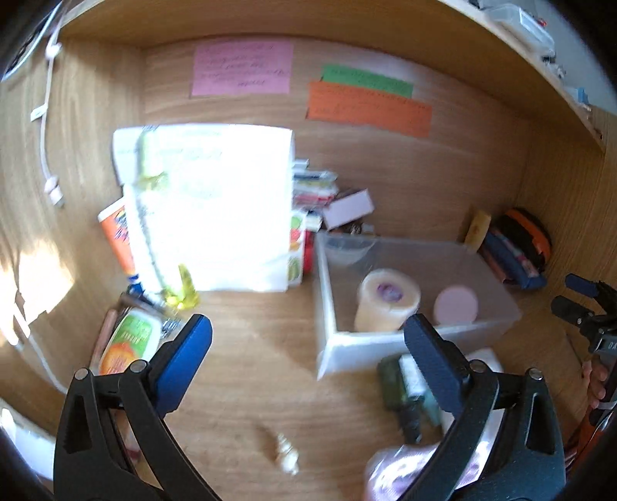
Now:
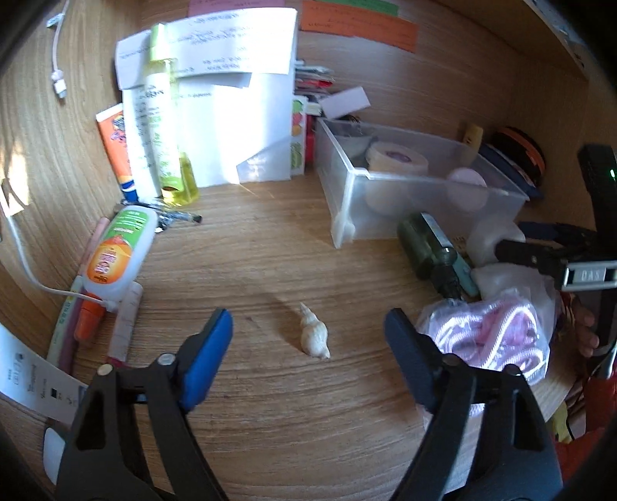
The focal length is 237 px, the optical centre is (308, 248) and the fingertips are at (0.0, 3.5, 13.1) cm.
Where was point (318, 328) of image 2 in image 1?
[290, 456]
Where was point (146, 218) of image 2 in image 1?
[150, 328]
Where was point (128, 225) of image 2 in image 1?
[135, 333]
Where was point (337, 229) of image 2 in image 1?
[320, 363]
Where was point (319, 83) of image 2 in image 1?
[318, 199]
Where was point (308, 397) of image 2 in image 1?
[278, 496]
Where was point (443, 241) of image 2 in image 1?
[412, 390]
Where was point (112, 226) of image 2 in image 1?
[120, 328]
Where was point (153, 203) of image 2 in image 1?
[157, 302]
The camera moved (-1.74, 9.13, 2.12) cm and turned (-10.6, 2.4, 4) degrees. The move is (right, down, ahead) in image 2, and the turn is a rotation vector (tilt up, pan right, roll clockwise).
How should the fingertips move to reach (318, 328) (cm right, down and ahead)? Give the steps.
In image 1: (290, 456)
Lens distortion: too large to triangulate
Depth ≈ 14.5 cm
Right of the camera ≈ 0.6 cm
Down from the camera ≈ 5.1 cm
From the fingertips = (right, down, depth) − fingertips = (0.6, 5.1, 14.5) − (0.0, 3.5, 13.1) = (0.6, 1.6, 1.4) cm
Between the fingers? no
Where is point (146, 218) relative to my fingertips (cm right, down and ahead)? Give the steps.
In image 1: (150, 328)
Lens distortion: too large to triangulate
Depth ≈ 19.4 cm
Right of the camera ≈ -16.1 cm
Down from the camera ≈ -3.0 cm
From the fingertips = (right, down, depth) − fingertips = (-16.1, -3.0, 19.4) − (0.0, 3.5, 13.1) = (-16.1, -6.5, 6.3) cm
Between the fingers? no
